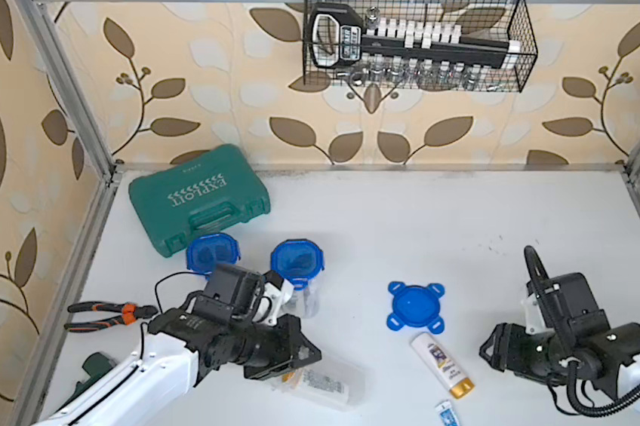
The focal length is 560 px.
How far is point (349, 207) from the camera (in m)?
1.22
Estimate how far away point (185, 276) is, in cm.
78.9
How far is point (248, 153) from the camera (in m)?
1.25
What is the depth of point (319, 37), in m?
0.87
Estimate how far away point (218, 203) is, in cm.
112.0
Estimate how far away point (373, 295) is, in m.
1.03
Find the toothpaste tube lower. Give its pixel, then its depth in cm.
(450, 420), 87.3 cm
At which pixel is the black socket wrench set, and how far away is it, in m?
(367, 42), 0.858 m
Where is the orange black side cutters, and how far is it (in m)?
(127, 313), 0.994 m
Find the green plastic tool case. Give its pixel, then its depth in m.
(213, 194), 1.125 m
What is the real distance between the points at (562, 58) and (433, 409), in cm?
69.2
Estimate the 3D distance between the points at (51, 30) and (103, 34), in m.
0.09
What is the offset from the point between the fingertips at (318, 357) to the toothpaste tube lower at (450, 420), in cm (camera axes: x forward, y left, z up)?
4.8, -20.5, -11.0
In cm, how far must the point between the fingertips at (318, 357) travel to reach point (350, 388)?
10.8
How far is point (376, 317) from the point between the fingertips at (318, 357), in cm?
19.5
